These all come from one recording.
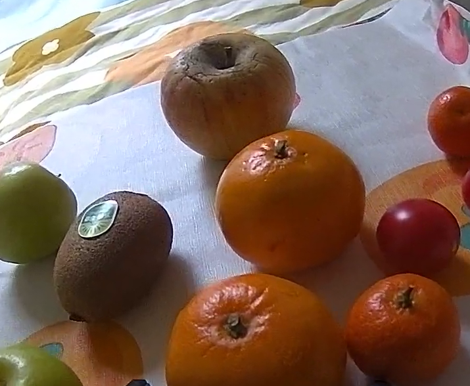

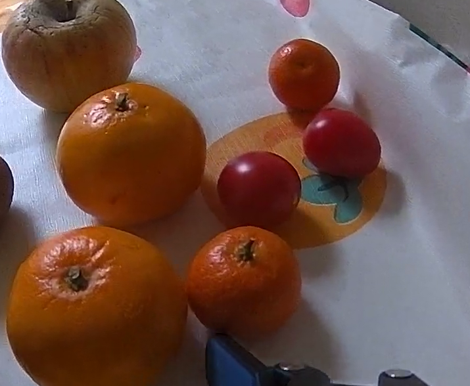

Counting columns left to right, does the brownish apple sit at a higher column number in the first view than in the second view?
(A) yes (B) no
(A)
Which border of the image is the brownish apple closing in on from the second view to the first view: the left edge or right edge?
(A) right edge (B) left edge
(A)
